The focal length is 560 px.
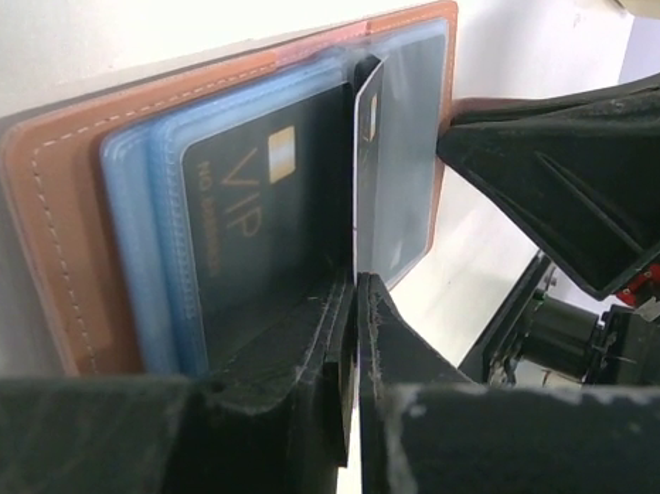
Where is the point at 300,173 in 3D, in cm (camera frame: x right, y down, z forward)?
(-0.7, -1.7, 12.8)

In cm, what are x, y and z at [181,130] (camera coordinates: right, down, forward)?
(-2.5, -2.0, 9.7)

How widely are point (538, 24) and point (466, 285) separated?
148 millimetres

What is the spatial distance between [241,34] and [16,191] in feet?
0.17

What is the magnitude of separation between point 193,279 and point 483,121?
141 millimetres

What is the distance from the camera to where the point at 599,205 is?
0.19m

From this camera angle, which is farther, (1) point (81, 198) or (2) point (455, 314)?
(2) point (455, 314)

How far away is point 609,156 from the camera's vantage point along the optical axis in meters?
0.18

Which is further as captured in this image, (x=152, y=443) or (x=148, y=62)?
(x=148, y=62)

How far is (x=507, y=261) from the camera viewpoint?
1.297 feet

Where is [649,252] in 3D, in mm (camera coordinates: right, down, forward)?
(107, 2, 177)

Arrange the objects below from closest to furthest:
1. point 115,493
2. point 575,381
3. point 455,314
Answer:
point 115,493 < point 455,314 < point 575,381

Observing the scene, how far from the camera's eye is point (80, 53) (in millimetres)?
86

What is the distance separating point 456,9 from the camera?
189 mm

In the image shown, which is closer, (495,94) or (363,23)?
(363,23)

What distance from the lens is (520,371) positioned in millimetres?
524

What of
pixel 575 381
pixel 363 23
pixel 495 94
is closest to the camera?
pixel 363 23

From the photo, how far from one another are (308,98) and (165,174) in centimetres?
4.0

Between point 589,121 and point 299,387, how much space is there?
0.15 metres

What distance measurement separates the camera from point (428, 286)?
26.1cm

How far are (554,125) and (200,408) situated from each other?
17.7cm

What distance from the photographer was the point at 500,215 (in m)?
0.33

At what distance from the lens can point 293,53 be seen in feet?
0.41
